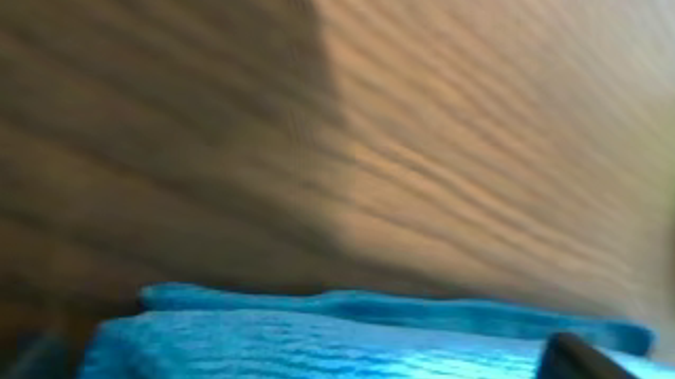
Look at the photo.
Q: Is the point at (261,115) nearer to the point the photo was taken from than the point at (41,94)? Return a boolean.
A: false
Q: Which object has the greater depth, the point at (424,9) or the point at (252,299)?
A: point at (424,9)
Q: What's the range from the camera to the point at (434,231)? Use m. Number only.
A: 0.189
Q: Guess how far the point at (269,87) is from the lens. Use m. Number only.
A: 0.132
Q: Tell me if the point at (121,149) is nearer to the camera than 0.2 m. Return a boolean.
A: true
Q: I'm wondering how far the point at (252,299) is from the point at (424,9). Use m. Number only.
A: 0.087
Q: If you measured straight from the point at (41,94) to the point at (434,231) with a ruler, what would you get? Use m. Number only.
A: 0.119
